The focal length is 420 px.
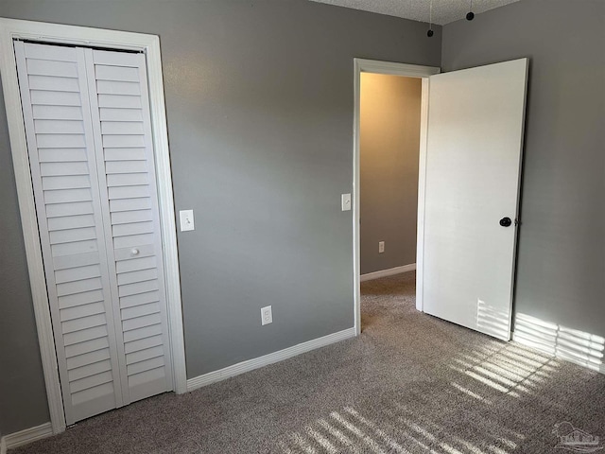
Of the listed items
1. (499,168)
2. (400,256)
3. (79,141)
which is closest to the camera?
(79,141)

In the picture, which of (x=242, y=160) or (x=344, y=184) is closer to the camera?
(x=242, y=160)

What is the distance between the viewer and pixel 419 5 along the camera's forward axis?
2.70 metres

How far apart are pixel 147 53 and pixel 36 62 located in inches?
19.6

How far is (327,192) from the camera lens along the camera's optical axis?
2840 millimetres

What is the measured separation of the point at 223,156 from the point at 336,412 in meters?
1.56

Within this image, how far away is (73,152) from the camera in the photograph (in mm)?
2021

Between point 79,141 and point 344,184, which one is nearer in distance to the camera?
point 79,141

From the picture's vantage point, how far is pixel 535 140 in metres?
2.73

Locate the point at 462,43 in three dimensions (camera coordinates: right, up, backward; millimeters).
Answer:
(1190, 1358, -3094)

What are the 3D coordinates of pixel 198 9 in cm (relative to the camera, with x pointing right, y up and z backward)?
(-55, 115, -222)

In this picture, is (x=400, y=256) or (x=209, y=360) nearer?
(x=209, y=360)

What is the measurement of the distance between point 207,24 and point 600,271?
8.88 feet

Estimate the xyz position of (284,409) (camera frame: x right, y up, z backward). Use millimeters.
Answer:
(-102, -1010, -2312)

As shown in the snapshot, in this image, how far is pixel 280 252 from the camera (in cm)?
270

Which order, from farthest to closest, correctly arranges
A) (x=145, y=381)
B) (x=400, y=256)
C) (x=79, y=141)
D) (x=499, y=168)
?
(x=400, y=256) > (x=499, y=168) > (x=145, y=381) > (x=79, y=141)

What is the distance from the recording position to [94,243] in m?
2.13

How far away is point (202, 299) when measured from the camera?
2477 millimetres

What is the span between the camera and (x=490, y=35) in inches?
114

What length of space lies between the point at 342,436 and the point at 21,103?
218 cm

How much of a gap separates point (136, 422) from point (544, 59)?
10.6 ft

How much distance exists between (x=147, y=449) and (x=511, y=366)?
87.1 inches

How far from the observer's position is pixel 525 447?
1.96 meters
